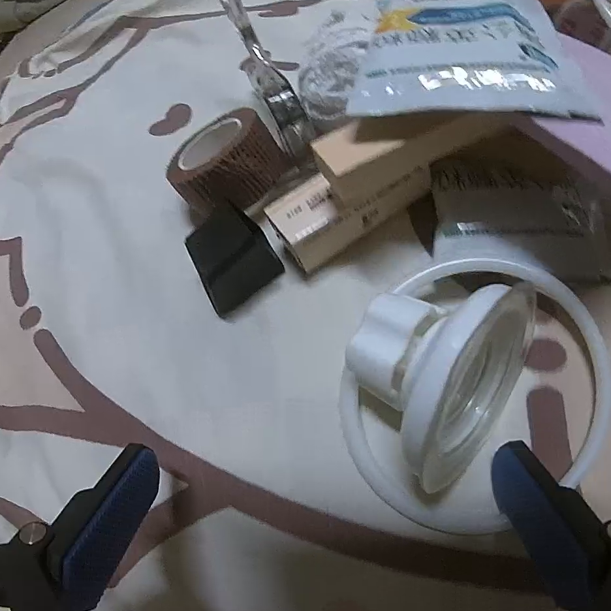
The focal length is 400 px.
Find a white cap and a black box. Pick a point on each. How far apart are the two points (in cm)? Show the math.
White cap: at (429, 381), depth ≈ 7.9 cm
Black box: at (232, 261), depth ≈ 11.9 cm
Offset across the image ≈ 5.8 cm
Depth offset = 11.9 - 7.9 = 4.0 cm
Straight-line distance = √(offset across the image² + depth offset²) = √(5.8² + 4.0²) = 7.0 cm
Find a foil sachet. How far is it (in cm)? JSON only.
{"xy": [463, 56], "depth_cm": 8.4}
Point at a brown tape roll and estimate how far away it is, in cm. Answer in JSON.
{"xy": [221, 164], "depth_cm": 12.0}
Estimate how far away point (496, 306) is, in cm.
8.2
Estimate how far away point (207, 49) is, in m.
0.190
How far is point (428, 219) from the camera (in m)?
0.128
